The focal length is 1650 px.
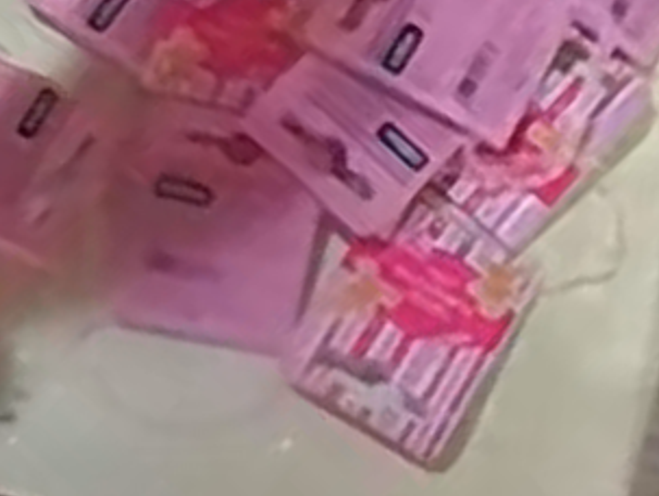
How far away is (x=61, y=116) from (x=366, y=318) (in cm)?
9.3

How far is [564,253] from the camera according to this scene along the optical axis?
1.401ft

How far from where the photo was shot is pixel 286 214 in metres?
0.420

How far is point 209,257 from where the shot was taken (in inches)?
16.40

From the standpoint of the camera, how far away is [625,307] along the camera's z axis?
424 millimetres

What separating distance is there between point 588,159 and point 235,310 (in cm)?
10.0

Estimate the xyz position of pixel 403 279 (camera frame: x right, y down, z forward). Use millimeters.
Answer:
(18, 8, 418)

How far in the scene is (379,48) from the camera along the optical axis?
41.8 centimetres

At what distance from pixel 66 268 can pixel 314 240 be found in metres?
0.063

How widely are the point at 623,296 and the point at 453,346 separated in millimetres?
47

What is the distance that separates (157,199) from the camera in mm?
418

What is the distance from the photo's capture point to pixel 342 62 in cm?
41.7

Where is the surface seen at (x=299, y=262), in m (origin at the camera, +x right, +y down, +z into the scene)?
(-0.008, 0.003, 0.418)

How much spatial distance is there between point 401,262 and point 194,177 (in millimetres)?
57

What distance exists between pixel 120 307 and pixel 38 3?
8.7cm

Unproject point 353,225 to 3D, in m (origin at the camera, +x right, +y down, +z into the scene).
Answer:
(0.006, -0.006, 0.421)

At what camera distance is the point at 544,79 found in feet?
1.410

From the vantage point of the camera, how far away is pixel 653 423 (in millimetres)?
415
